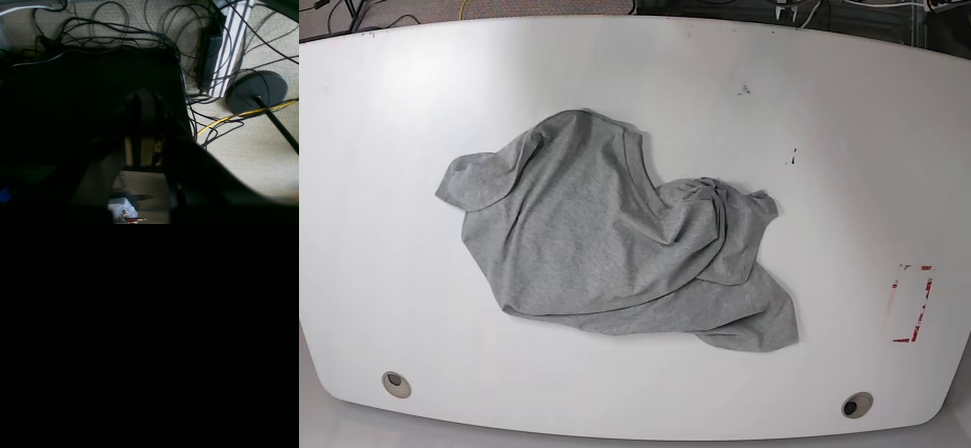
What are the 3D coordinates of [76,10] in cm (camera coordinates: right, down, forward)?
(-24.9, -34.3, 56.4)

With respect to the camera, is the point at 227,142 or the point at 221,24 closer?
the point at 221,24

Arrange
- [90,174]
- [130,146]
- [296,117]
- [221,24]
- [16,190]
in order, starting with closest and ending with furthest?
[90,174] → [130,146] → [16,190] → [221,24] → [296,117]

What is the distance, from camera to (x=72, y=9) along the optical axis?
0.560 meters

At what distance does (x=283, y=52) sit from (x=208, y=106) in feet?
1.062

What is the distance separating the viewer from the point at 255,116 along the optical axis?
30.49 inches

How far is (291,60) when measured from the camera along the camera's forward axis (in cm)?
63.6

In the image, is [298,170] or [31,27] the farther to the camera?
[298,170]

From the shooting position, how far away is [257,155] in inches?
37.62

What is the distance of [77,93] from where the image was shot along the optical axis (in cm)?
40.3

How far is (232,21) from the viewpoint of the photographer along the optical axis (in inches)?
20.20

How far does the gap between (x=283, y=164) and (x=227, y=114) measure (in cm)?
51.6

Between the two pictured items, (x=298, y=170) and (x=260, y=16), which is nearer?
(x=260, y=16)

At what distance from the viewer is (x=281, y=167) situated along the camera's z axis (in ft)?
3.282

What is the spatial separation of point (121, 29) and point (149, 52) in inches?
5.15

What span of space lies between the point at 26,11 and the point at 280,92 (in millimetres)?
997

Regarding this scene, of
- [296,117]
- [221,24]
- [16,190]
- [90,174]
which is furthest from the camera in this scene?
[296,117]

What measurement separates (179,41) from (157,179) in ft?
1.676

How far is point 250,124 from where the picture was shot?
830mm

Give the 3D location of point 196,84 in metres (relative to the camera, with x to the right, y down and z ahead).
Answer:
(0.192, -0.112, 0.705)

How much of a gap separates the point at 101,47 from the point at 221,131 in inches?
27.30

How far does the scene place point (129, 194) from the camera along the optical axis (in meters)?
0.315

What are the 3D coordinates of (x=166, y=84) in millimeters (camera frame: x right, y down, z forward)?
(43, -70, 441)
